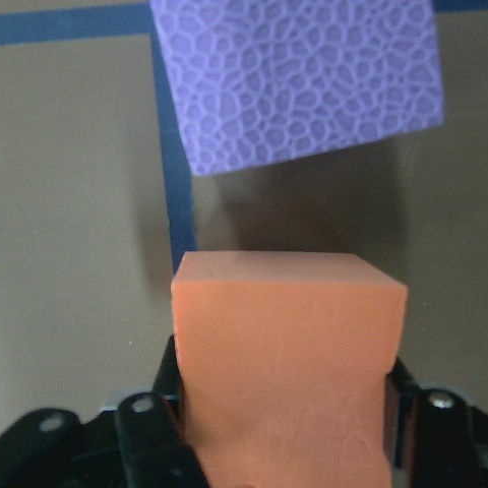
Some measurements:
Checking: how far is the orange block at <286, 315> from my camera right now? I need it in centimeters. 12.5
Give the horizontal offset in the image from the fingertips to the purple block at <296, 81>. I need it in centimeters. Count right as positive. +0.1
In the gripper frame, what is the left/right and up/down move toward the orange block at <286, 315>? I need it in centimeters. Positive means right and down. (+0.1, -2.6)
